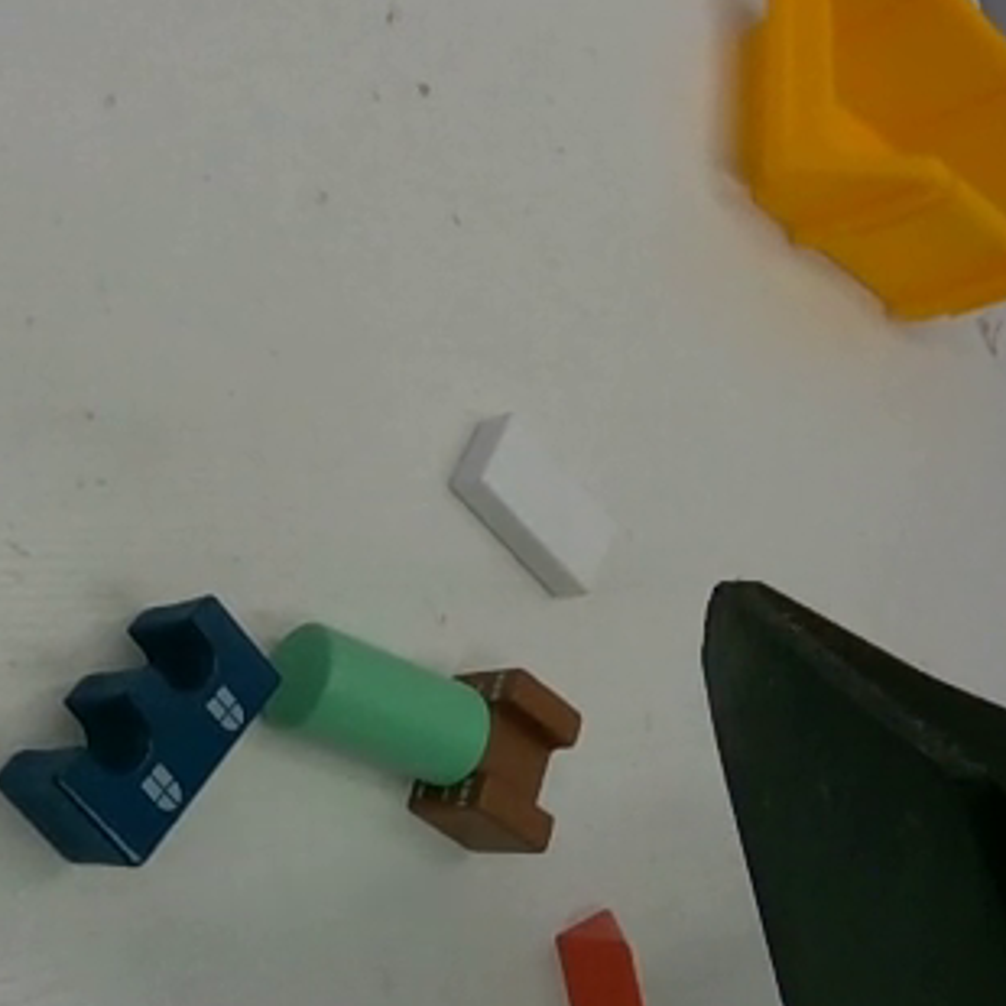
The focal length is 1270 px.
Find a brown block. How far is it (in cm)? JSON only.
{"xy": [494, 809], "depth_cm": 34.8}
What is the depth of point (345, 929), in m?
0.340
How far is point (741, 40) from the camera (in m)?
0.598
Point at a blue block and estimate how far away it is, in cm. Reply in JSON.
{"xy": [160, 725], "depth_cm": 28.3}
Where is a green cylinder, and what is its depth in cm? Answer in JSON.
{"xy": [355, 696], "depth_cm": 32.6}
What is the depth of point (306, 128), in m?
0.395
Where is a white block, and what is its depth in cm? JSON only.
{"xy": [507, 481], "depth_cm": 40.6}
